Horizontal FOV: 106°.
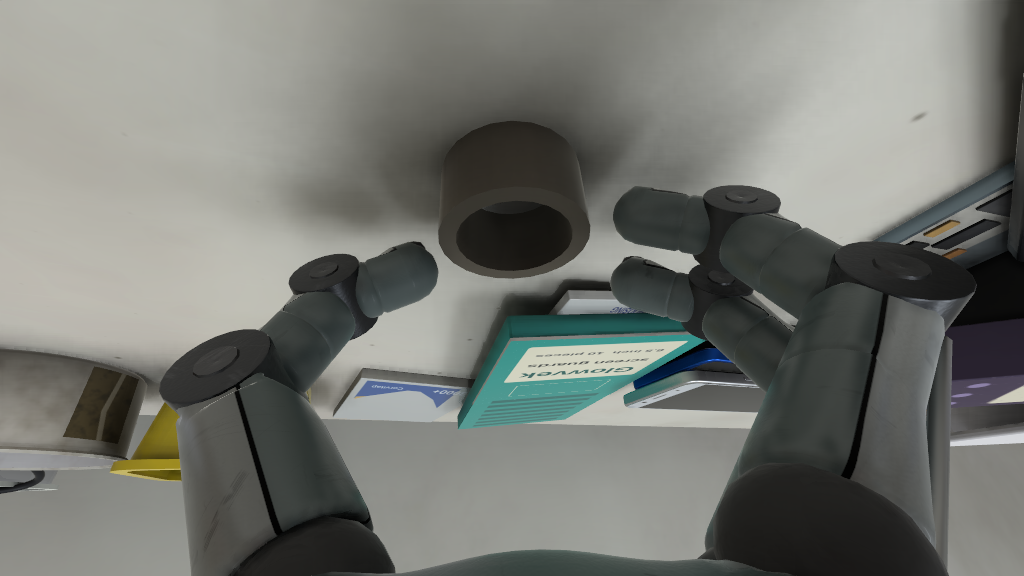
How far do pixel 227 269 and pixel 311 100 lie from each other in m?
0.102

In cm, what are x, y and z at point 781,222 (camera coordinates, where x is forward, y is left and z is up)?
(8.0, -5.6, 1.4)

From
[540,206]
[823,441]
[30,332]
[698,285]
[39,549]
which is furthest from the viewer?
[39,549]

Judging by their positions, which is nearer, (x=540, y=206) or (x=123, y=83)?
(x=123, y=83)

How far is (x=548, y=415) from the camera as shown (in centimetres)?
36.4

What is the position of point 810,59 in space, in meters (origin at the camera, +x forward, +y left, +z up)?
(0.094, -0.073, 0.056)

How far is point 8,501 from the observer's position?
42.1 cm

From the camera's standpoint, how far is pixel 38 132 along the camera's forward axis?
102mm

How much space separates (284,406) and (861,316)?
0.093 meters

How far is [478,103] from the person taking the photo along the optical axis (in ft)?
0.329

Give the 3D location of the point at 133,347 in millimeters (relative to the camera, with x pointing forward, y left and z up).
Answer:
(229, 224, -35)

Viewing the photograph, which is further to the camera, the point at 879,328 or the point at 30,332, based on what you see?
the point at 30,332

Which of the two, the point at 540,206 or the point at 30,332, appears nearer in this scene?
the point at 540,206

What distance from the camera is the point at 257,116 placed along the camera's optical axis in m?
0.100

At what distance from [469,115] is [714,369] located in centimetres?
21.3

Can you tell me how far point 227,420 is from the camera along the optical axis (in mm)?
64

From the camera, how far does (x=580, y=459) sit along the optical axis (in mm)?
690

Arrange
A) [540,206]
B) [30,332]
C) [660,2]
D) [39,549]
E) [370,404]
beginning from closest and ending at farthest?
[660,2], [540,206], [30,332], [370,404], [39,549]

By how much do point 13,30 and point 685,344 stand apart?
9.88 inches

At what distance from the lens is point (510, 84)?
3.78 inches

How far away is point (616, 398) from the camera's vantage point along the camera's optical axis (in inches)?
16.11

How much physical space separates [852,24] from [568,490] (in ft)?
2.287

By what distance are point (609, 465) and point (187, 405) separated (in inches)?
29.21
